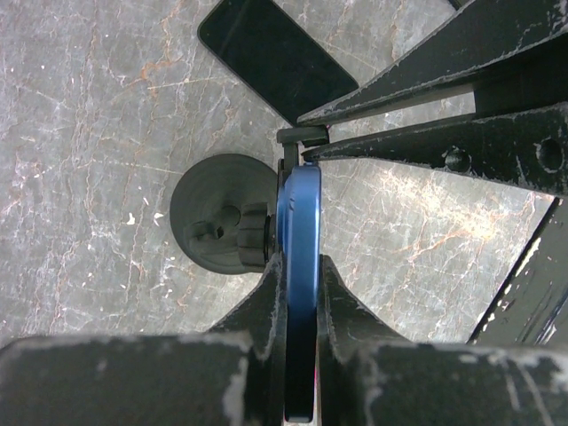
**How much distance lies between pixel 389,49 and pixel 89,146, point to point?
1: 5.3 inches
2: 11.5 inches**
2

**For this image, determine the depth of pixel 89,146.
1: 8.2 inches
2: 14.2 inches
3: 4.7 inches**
2

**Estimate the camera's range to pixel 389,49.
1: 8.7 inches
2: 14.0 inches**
2

